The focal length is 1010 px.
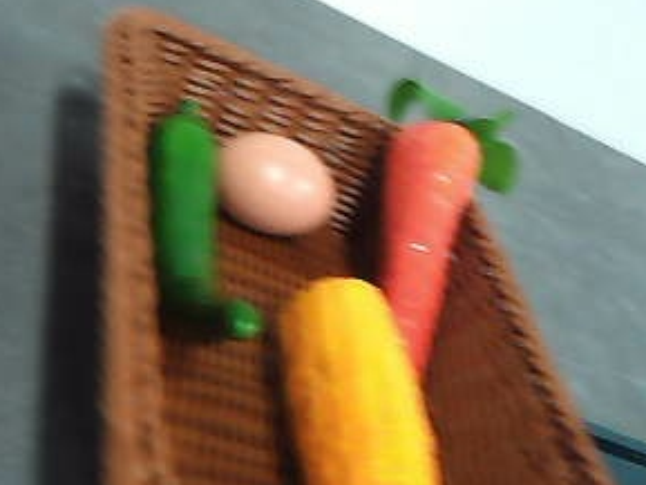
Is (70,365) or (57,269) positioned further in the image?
(57,269)

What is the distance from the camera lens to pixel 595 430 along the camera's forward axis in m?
0.524

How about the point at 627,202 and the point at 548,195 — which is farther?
the point at 627,202

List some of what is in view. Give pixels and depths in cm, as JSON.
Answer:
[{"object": "green pepper", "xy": [186, 215], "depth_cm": 39.6}, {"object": "peach-brown egg", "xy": [276, 184], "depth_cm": 44.5}, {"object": "orange carrot", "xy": [428, 226], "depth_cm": 45.7}, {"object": "orange-yellow corn", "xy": [361, 430], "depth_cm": 33.3}]

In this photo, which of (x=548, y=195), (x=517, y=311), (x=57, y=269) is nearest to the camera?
(x=57, y=269)

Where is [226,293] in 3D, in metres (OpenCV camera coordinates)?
(-0.040, 0.021, 0.421)

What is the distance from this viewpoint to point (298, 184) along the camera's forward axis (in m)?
0.451

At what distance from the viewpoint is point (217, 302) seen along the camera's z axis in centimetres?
33.5

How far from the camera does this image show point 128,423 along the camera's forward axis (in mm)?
261

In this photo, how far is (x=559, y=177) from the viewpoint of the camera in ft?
2.659

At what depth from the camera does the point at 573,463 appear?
0.378 meters

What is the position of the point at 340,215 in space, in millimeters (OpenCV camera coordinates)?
(9, -13, 516)

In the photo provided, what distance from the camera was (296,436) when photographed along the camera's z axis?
355mm

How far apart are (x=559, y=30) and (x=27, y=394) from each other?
2.136ft

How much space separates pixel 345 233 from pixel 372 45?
326 mm

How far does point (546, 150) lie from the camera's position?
84.1 centimetres

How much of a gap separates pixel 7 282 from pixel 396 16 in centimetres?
53.4

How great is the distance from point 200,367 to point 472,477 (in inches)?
4.52
